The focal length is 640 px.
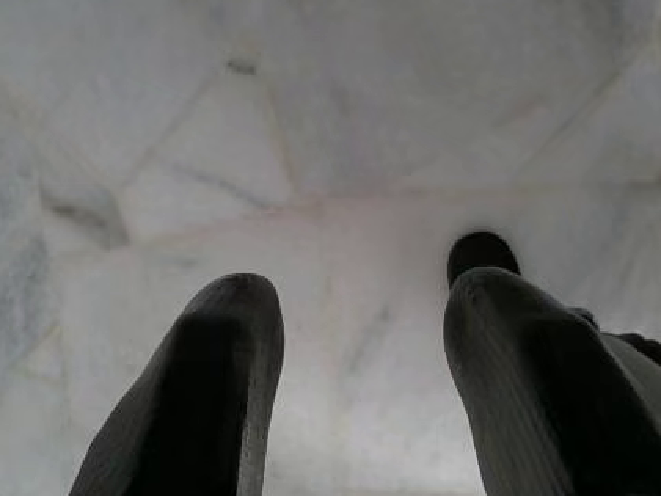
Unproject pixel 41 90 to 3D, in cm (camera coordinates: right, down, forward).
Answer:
(-33.4, -18.2, 72.6)

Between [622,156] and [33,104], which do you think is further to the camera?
[33,104]

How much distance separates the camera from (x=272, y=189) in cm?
68.2

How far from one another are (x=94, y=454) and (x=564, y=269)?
2.061ft

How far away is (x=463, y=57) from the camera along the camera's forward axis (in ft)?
2.123

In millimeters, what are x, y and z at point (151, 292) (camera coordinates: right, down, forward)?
(-202, 51, 712)

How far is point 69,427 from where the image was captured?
744 mm

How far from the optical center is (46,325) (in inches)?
29.09

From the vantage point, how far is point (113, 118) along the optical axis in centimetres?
70.9

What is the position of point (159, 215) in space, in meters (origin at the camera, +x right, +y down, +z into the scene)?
(-0.191, -0.036, 0.705)

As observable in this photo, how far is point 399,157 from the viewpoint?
0.660 metres

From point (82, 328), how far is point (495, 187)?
0.486 metres

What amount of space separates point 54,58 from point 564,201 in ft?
1.903

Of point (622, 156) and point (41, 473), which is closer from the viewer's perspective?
point (622, 156)

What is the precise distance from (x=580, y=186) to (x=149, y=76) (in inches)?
18.43

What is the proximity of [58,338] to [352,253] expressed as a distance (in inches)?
14.20

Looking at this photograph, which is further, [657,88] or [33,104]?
[33,104]

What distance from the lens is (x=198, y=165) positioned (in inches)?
27.33

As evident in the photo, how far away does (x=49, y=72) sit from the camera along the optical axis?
72.3 cm

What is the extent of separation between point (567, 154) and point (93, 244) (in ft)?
1.704

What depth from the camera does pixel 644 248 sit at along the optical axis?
0.627 m
